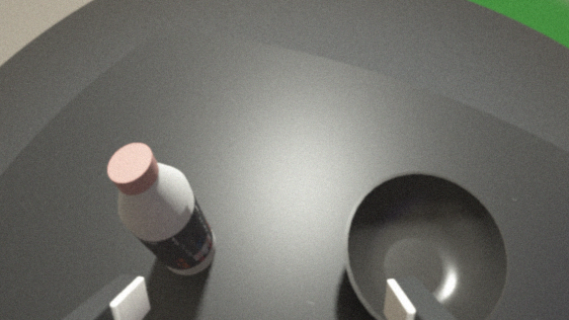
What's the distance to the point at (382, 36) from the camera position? roughly 2.195 meters
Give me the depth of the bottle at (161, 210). roughly 0.170 meters
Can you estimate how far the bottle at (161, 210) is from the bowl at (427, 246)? roughly 0.230 meters
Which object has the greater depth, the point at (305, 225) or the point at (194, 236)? the point at (305, 225)
